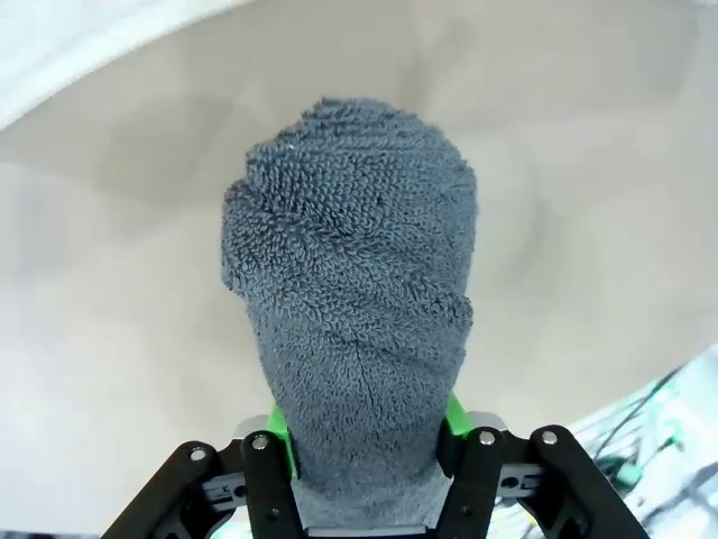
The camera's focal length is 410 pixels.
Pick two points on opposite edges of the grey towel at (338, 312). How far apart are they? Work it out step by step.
True size ≈ 6.1 cm
Opposite edges: (249, 308), (470, 319)
Size in the image = √((470 − 249)² + (319 − 308)²) = 221 px
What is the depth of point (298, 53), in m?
0.183
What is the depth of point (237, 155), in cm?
19.5
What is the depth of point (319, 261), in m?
0.095
